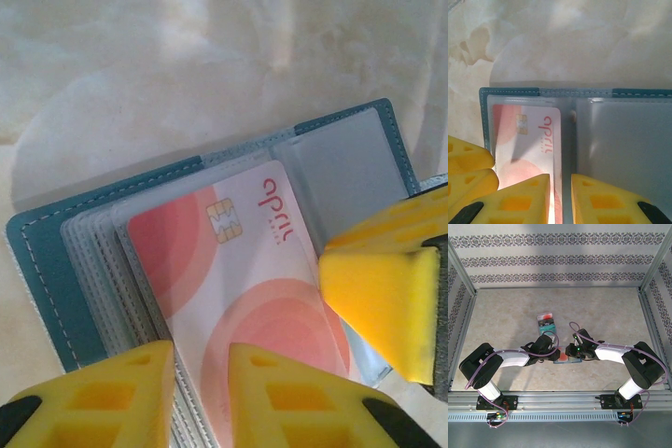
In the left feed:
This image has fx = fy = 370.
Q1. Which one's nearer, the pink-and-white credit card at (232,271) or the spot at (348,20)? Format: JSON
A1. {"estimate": "pink-and-white credit card at (232,271)"}

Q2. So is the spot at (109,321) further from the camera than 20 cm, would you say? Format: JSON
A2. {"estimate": false}

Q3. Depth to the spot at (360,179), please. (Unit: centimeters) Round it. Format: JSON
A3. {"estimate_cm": 15}

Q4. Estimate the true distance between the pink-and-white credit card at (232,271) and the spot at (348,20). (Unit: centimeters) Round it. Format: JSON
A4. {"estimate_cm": 13}

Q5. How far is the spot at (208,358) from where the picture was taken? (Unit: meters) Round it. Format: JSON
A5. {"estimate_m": 0.10}

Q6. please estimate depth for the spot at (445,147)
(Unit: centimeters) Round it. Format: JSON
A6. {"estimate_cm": 20}

